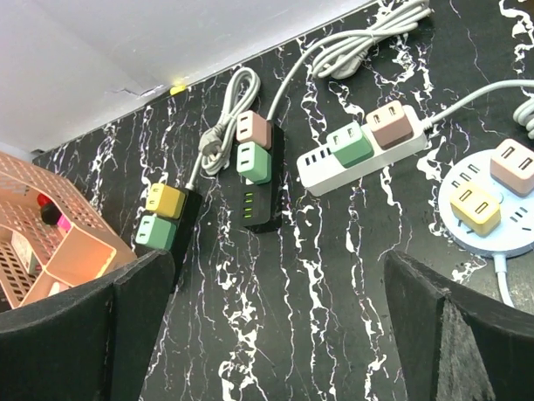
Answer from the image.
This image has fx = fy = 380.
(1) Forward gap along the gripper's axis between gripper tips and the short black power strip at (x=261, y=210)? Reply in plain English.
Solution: In the pointing direction, the distance still to close between the jaws and the short black power strip at (x=261, y=210) is 24.3 cm.
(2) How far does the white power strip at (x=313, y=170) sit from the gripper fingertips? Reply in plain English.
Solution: Measured at the fingertips, my distance to the white power strip at (x=313, y=170) is 34.1 cm.
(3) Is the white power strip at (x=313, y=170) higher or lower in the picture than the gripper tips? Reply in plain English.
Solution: In the picture, the white power strip at (x=313, y=170) appears higher than the gripper tips.
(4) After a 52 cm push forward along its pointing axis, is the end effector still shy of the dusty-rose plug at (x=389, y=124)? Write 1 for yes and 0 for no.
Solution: 0
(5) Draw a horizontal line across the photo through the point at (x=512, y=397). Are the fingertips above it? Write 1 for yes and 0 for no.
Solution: 1.
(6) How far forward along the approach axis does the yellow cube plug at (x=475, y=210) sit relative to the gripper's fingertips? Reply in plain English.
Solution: The approach-axis offset between the TCP and the yellow cube plug at (x=475, y=210) is 13.3 cm.
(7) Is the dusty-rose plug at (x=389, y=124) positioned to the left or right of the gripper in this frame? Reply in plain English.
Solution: From the hand's current position, the dusty-rose plug at (x=389, y=124) is to the right.
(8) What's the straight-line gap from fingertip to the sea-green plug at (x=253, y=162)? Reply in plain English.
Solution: Distance from the claw tips to the sea-green plug at (x=253, y=162) is estimated at 33.7 cm.
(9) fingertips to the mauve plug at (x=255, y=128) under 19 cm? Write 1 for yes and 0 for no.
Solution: 0
